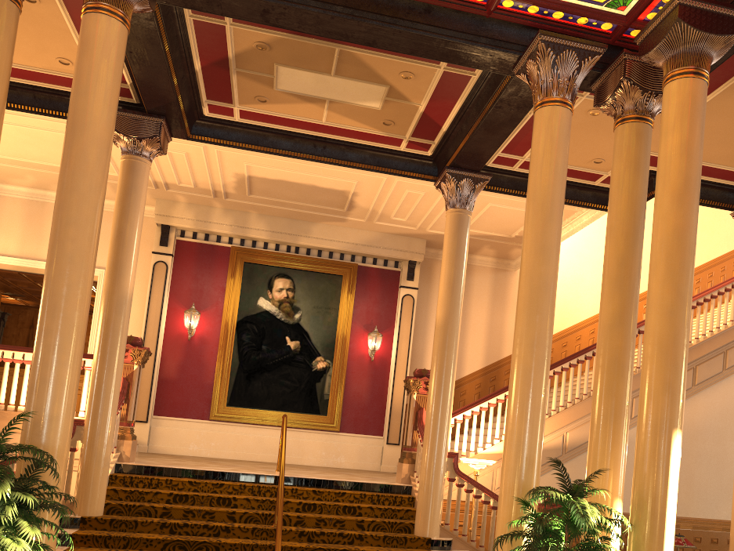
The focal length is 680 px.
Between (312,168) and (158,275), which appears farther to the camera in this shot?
(158,275)

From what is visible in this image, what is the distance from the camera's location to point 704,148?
8.81 m

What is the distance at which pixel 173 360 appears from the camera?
43.8 feet

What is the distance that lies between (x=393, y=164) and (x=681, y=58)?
186 inches

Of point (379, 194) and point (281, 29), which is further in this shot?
point (379, 194)

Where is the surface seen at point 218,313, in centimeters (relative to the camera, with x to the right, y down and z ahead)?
(-291, 76, 1367)

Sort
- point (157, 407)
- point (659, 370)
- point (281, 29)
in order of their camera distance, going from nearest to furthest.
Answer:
point (659, 370)
point (281, 29)
point (157, 407)

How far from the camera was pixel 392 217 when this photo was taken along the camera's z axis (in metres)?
13.0

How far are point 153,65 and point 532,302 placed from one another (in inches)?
190

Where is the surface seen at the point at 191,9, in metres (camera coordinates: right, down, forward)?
(-1.61, -2.38, 6.83)

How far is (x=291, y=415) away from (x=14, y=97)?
7.01 m

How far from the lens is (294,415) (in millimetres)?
13385

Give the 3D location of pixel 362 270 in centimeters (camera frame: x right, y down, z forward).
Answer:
(-9, -8, 1428)

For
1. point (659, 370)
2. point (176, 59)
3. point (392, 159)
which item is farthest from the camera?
point (392, 159)

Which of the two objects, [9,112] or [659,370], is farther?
[9,112]

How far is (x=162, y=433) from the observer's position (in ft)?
42.6

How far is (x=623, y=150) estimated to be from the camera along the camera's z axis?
6564 millimetres

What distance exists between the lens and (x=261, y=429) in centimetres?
1328

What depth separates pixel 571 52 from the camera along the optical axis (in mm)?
6483

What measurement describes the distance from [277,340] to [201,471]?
4.59 m

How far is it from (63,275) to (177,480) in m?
4.44

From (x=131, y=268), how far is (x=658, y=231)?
622 centimetres

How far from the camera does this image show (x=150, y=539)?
7.74 metres
